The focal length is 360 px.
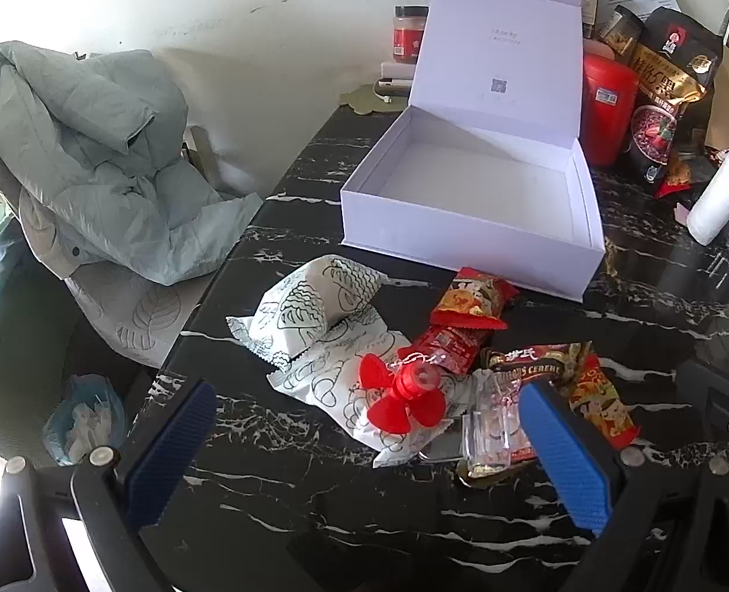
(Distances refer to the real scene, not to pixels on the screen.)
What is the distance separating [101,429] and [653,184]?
122.3 centimetres

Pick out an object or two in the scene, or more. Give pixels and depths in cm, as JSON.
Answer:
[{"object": "red fan", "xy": [406, 394], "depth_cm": 17.6}]

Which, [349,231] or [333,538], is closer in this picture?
[333,538]

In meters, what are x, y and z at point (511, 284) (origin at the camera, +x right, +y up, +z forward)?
(0.115, 0.008, 0.267)

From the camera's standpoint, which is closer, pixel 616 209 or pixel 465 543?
pixel 465 543

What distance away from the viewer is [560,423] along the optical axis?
0.269ft

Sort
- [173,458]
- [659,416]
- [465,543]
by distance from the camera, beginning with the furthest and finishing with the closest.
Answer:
[659,416] → [465,543] → [173,458]

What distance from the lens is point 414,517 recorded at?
7.17 inches

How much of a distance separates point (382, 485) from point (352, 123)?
49.6cm

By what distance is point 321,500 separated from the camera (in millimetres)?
191

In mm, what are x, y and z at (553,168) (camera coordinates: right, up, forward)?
(246, 162, 400)

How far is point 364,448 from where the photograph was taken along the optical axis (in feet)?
0.70

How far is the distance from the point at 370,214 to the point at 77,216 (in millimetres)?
544

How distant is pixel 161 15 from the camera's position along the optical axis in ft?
1.80

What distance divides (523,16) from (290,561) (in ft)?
2.05

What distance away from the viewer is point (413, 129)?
43.8 cm

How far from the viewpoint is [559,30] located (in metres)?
0.34

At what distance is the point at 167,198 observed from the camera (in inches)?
28.98
